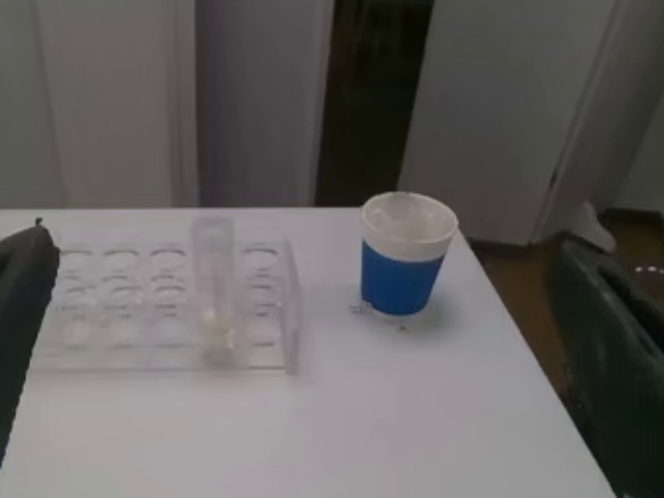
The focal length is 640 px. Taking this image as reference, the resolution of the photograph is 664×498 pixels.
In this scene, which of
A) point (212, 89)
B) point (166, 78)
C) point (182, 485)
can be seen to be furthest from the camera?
point (212, 89)

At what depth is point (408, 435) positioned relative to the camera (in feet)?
1.530

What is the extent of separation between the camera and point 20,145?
1.409 metres

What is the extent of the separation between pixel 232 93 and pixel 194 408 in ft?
3.469

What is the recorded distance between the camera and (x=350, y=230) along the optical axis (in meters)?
0.684

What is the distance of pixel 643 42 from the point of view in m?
1.699

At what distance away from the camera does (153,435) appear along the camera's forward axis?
1.430 ft

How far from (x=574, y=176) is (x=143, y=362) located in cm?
160.0

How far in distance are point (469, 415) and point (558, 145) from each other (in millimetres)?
1403

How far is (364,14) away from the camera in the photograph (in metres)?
2.892

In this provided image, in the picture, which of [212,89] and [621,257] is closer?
[212,89]

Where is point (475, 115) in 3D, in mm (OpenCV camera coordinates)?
(360, -341, 1736)

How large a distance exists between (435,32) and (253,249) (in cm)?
126.5

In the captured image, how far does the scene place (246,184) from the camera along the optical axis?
1.503 meters

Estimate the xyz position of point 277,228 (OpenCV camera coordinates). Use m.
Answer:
(-0.059, -0.021, 0.675)

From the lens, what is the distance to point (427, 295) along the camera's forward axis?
56.9cm

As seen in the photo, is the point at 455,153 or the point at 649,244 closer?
the point at 455,153

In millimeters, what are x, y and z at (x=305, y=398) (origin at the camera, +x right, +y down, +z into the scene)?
(-21, 114, 485)

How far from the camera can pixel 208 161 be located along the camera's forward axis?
1.541m

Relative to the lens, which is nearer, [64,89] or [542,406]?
[542,406]

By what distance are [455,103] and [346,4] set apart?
52.55 inches

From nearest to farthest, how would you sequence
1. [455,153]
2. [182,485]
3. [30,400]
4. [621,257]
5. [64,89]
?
[182,485] < [30,400] < [64,89] < [455,153] < [621,257]

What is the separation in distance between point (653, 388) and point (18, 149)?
60.92 inches
